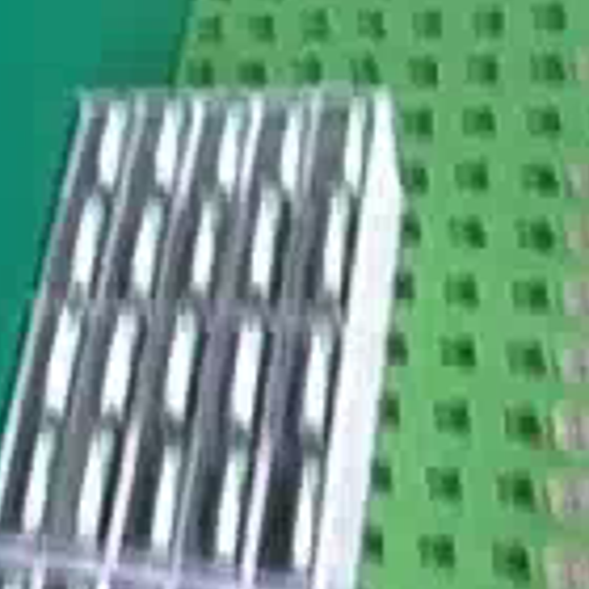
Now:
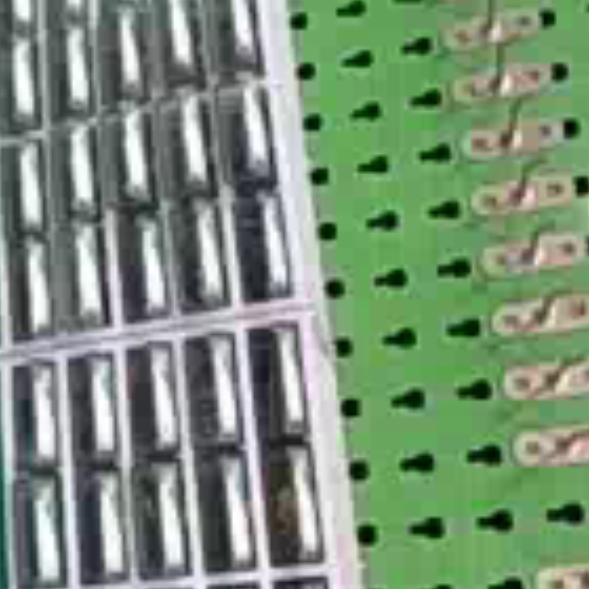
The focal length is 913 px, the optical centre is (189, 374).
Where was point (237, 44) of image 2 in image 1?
[322, 276]
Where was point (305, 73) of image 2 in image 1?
[402, 289]
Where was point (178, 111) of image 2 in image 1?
[239, 333]
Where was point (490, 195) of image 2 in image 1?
[572, 488]
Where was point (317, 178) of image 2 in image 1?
[386, 411]
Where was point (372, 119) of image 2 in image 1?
[462, 361]
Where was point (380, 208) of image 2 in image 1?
[446, 466]
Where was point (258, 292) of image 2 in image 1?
[275, 566]
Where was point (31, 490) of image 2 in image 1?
out of view
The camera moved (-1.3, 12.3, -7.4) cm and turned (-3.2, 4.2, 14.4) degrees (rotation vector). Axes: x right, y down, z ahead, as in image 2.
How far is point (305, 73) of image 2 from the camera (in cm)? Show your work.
In image 1: (402, 289)
Lens distortion: small
With the camera's turn undone = (402, 289) rotated by (3.2, -4.2, -14.4) degrees = (301, 197)
Disparity in y = 197 − 73 = 124 px
Pixels from centre = 197 − 374 = -177 px
Depth = (focal length × move down − pixels from centre × move ahead) ÷ disparity = (913 × 12.3 − (-177) × (-7.4)) ÷ 124 = (11229.9 − 1309.8) ÷ 124 = 9920.1 ÷ 124 = 80.0 cm
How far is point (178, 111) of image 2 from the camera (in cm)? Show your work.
In image 1: (239, 333)
Lens distortion: small
With the camera's turn undone = (239, 333) rotated by (3.2, -4.2, -14.4) degrees = (155, 279)
Disparity in y = 279 − 111 = 168 px
Pixels from centre = 279 − 374 = -95 px
Depth = (focal length × move down − pixels from centre × move ahead) ÷ disparity = (913 × 12.3 − (-95) × (-7.4)) ÷ 168 = (11229.9 − 703) ÷ 168 = 10526.9 ÷ 168 = 62.7 cm
